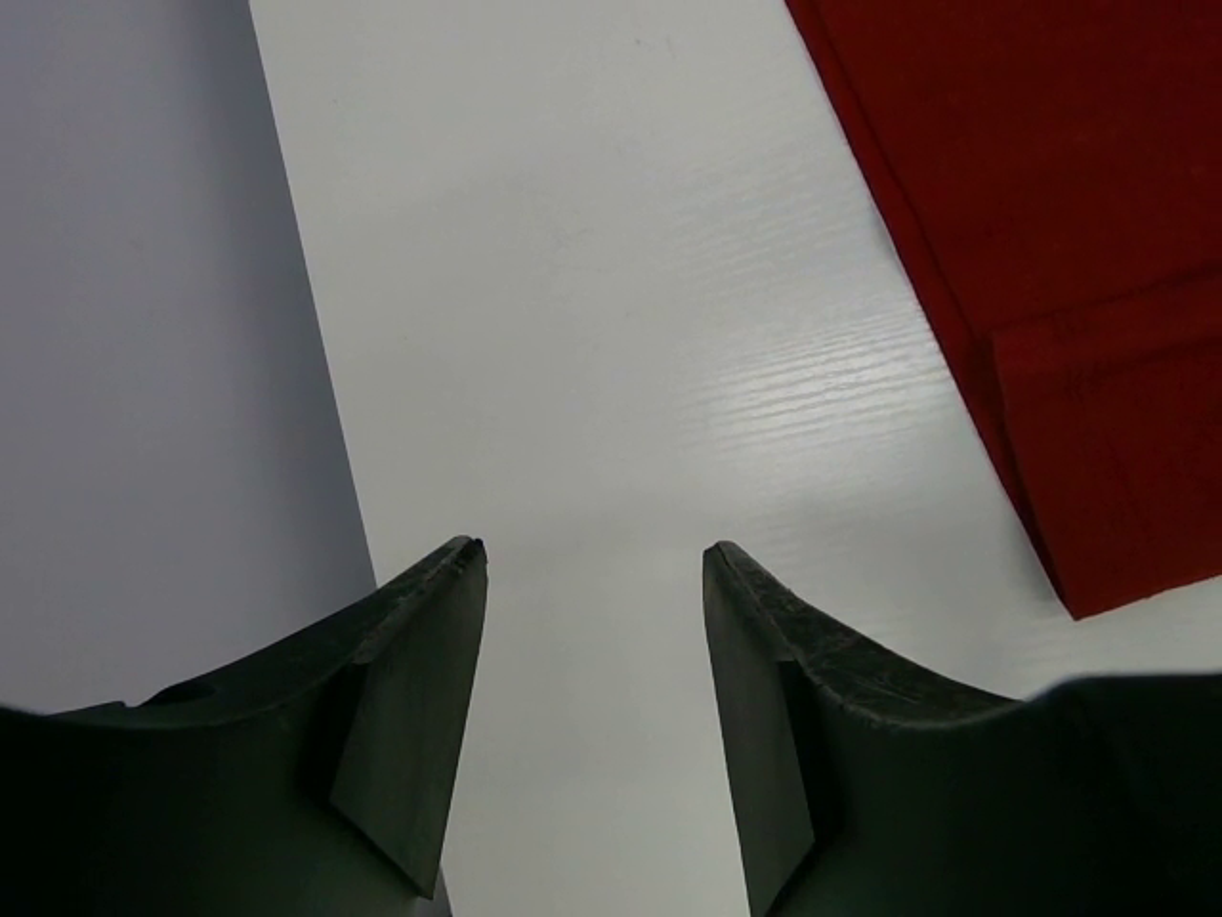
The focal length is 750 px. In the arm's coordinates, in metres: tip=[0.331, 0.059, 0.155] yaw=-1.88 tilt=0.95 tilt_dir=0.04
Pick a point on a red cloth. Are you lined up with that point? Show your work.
Red cloth: at (1037, 138)
Going straight down, the gripper lands at: (762, 505)
Error right in the picture ≈ 0.089 m
Error up in the picture ≈ 0.116 m
Picture right, in the arm's axes = (cos(yaw), sin(yaw)) = (cos(-1.88), sin(-1.88)) = (-0.304, -0.953)
Picture up, in the arm's axes = (-sin(yaw), cos(yaw)) = (0.953, -0.304)
Move = error right * picture right + error up * picture up = 0.089 * (-0.304, -0.953) + 0.116 * (0.953, -0.304) = (0.083, -0.120) m
Goal = tip + move = (0.331, 0.059) + (0.083, -0.120) = (0.414, -0.061) m
Length of the move = sqrt(0.083^2 + (-0.120)^2) = 0.146 m
Lined up (within 0.02 m)? 0.146 >= 0.02, so no
